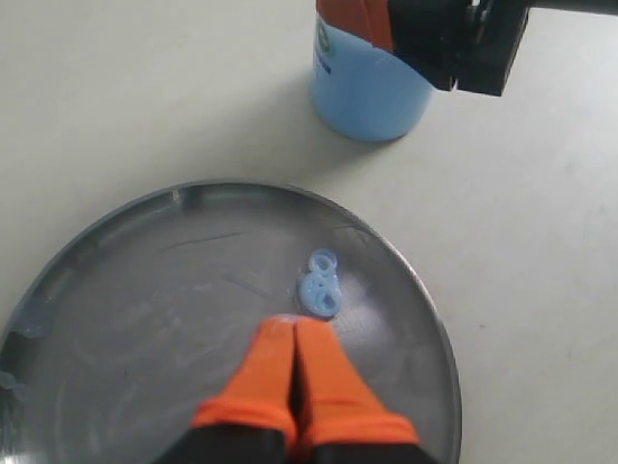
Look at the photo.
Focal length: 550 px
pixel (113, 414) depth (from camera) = 31 centimetres
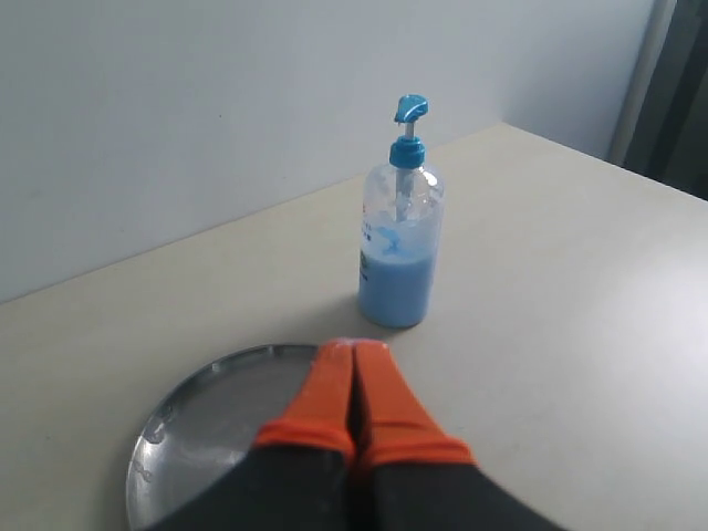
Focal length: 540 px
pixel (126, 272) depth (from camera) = 69 centimetres
